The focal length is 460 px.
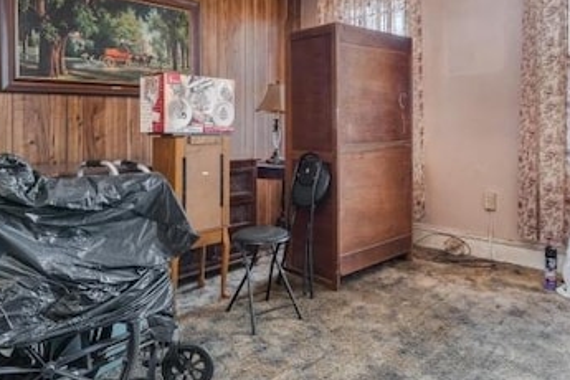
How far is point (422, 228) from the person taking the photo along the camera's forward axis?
165 inches

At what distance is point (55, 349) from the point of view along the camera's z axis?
5.59ft

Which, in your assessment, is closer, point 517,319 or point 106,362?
point 106,362

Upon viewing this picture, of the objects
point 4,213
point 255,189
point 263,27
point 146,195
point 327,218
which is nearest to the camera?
point 4,213

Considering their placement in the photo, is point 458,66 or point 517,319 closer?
point 517,319

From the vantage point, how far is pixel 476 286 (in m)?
3.19

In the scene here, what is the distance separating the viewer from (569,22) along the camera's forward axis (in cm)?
310

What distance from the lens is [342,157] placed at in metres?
3.08

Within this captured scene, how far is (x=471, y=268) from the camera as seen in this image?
3.56m

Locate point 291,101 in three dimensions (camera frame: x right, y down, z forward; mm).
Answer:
(51, -663, 3311)

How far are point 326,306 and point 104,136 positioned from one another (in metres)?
2.03

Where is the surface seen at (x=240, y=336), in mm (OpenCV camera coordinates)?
(-235, 767, 2505)

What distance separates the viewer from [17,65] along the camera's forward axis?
293cm

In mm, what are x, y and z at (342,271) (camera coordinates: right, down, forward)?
(399, 546, 3169)

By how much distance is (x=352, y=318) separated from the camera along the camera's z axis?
272 cm

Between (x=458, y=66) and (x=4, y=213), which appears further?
(x=458, y=66)

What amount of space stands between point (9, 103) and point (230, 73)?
1.90 metres

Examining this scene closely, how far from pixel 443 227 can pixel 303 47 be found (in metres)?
2.04

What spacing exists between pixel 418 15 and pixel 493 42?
72 centimetres

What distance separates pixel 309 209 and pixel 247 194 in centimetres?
76

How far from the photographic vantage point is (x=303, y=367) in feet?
7.17

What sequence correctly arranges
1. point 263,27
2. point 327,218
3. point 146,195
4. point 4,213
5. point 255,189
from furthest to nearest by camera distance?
point 263,27
point 255,189
point 327,218
point 146,195
point 4,213

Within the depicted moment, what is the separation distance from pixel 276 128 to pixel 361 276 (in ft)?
5.91
